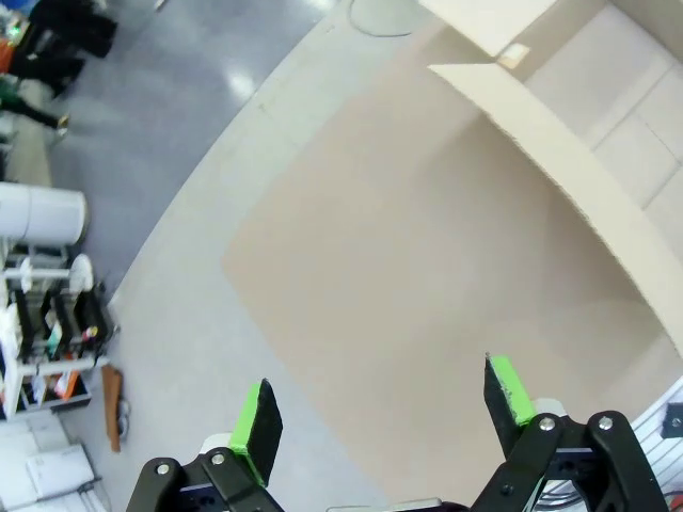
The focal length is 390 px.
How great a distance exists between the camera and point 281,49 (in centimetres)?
171.7

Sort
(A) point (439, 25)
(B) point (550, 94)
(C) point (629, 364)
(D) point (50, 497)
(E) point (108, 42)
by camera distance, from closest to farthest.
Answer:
(C) point (629, 364) < (B) point (550, 94) < (A) point (439, 25) < (D) point (50, 497) < (E) point (108, 42)

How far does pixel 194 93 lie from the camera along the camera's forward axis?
1.98m

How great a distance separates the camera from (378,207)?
0.51m

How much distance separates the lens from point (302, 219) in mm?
564

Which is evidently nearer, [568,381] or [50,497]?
[568,381]

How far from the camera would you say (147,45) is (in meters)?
2.29

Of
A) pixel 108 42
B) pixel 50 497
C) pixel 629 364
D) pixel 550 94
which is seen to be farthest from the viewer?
pixel 108 42

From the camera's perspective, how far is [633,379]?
0.35 metres

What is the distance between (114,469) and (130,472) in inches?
10.46

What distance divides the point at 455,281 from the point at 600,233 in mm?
250

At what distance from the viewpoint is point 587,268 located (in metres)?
0.39

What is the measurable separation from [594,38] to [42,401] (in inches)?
122.77

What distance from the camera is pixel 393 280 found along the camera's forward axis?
498 mm

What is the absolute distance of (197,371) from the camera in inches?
72.28

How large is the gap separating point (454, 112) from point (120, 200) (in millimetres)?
2403

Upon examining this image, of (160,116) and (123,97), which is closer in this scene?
(160,116)

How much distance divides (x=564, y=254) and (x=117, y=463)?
3.03 m

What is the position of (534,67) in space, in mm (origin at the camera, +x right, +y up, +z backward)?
(246, 242, -402)

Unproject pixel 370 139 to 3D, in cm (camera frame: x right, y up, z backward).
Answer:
(4.5, 16.7, -51.8)

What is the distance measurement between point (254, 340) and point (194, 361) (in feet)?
1.42

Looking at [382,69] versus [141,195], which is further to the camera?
[141,195]

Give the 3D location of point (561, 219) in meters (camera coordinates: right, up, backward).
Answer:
(0.264, 0.048, -0.404)
